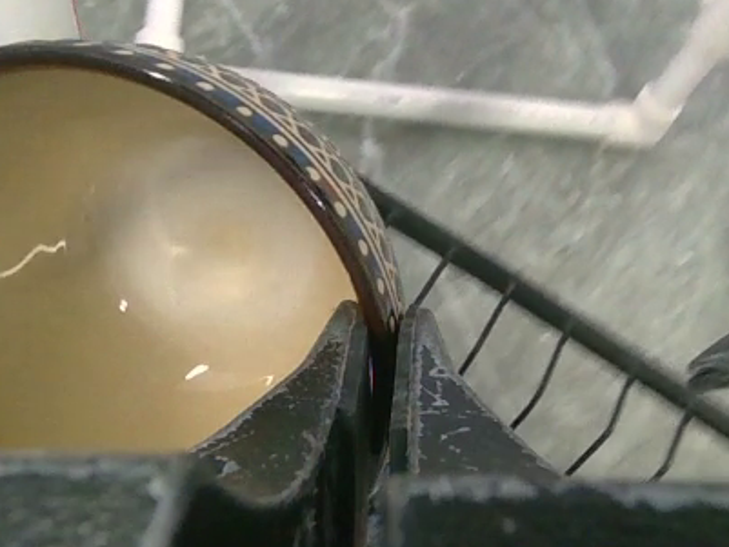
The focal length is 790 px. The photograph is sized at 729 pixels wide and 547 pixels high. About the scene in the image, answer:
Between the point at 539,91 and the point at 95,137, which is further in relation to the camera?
the point at 539,91

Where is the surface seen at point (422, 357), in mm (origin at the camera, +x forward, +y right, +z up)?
(113, 9, -12)

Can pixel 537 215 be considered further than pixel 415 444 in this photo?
Yes

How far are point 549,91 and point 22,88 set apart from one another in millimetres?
525

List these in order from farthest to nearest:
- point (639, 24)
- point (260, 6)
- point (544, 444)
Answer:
point (639, 24), point (260, 6), point (544, 444)

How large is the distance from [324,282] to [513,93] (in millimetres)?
476

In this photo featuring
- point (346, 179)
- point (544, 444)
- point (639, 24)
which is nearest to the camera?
point (346, 179)

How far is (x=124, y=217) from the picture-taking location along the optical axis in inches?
7.21

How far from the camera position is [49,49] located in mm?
135

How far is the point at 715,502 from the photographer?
1.29 inches

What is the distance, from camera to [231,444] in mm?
84

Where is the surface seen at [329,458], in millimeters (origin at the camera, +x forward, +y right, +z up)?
(80, -3, -18)

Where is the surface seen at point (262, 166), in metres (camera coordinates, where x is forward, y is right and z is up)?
(0.173, -0.022, 0.024)

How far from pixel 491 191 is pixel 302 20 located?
20.3 cm

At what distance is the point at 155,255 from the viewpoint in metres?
0.187

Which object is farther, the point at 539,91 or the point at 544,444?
the point at 539,91

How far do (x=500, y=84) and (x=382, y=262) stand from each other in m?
0.512

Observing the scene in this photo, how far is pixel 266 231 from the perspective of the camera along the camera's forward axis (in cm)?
17.9

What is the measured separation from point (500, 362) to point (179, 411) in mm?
354

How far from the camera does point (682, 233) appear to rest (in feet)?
1.888

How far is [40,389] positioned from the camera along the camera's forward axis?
0.603 feet

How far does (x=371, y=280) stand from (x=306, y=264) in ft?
0.173

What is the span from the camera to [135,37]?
0.587 meters
